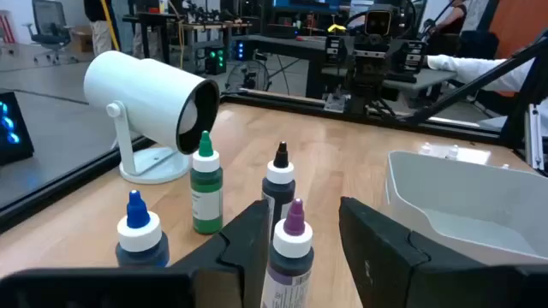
Q: Who's closer to the camera, the spot at (x=32, y=94) or the spot at (x=241, y=160)?
(A) the spot at (x=241, y=160)
(B) the spot at (x=32, y=94)
A: (A)
Q: Who's closer to the camera, the spot at (x=209, y=194) or the spot at (x=460, y=257)?
(A) the spot at (x=209, y=194)
(B) the spot at (x=460, y=257)
A: (B)
Q: Who's closer to the camera, the spot at (x=431, y=115) or the spot at (x=479, y=229)?
(A) the spot at (x=431, y=115)
(B) the spot at (x=479, y=229)
A: (B)
Q: How far does the spot at (x=144, y=165) lie from the point of view of this shot?
(A) 58.4 centimeters
(B) 41.5 centimeters
A: (B)
